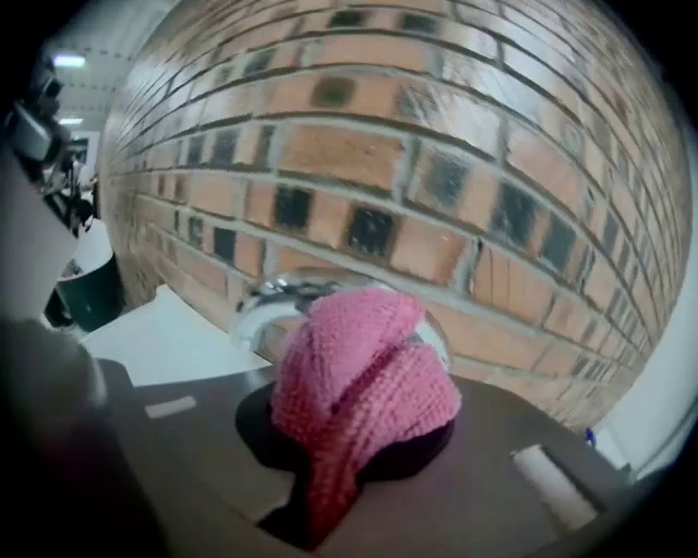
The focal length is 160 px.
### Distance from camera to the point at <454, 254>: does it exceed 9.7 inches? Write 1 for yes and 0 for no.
0

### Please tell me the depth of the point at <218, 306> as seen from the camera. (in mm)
222 millimetres.

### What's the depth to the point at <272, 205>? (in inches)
5.9 inches.

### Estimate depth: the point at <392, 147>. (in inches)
4.4 inches.

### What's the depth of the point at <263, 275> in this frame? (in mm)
178 millimetres.

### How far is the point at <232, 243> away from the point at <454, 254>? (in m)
0.238 metres.

